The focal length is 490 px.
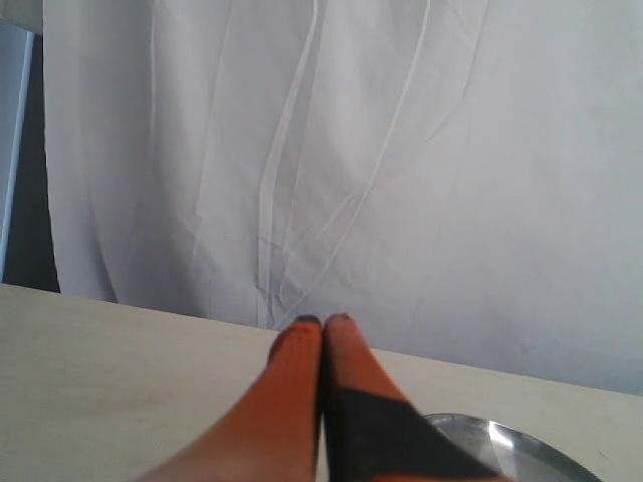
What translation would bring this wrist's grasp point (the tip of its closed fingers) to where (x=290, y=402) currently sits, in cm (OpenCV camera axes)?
(-0.6, -0.3, -4.2)

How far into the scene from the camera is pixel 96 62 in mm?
687

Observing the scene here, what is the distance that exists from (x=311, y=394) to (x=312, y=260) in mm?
726

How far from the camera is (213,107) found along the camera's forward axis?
0.719m

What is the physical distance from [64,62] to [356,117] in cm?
41.2

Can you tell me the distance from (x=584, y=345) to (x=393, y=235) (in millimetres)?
440

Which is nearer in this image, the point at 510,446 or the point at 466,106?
the point at 510,446

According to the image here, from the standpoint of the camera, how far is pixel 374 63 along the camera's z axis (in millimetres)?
731

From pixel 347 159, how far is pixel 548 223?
1.194 ft

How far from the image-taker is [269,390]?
82mm

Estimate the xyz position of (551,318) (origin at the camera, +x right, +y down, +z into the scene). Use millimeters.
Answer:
(418, 181, 902)

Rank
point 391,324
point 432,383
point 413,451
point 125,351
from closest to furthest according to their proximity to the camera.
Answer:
point 413,451
point 125,351
point 432,383
point 391,324

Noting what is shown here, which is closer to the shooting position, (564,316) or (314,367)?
(314,367)

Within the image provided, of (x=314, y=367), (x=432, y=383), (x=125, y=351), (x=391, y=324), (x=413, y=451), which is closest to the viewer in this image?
(x=413, y=451)

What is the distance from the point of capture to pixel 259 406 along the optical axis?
0.252 feet

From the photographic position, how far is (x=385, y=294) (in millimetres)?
844

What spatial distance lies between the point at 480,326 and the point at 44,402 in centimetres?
69.6

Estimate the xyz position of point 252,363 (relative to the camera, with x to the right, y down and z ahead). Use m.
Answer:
(-0.081, 0.175, 0.602)

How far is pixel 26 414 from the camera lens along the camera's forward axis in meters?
0.432

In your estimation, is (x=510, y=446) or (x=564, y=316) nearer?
(x=510, y=446)

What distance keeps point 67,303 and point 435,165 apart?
0.558 meters

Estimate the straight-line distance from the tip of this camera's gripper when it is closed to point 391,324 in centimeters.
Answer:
77.1

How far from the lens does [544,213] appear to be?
83.2 cm

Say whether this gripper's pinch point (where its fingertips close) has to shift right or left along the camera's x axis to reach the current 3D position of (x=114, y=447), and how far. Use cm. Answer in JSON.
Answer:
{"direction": "left", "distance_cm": 17.5}

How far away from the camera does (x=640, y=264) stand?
2.888ft

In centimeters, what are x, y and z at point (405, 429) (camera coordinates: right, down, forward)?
(1.2, 3.0, 7.1)

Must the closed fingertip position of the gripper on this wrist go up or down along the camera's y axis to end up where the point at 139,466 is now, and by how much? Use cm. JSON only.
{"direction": "down", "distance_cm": 17.1}
